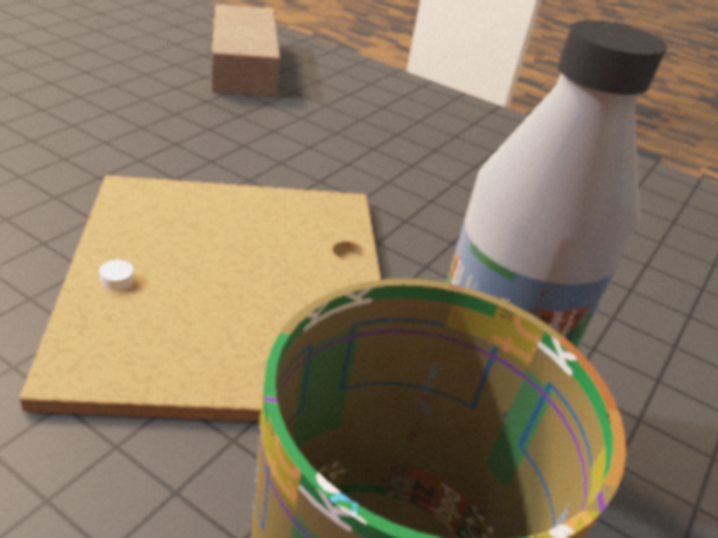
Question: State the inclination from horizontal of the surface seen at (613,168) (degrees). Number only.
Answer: 66

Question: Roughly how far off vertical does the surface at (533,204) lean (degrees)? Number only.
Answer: 24

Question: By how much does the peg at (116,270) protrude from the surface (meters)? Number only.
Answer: 0.008

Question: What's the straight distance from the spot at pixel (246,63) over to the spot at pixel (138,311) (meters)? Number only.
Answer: 0.313

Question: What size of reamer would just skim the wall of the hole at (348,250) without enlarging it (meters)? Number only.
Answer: 0.021

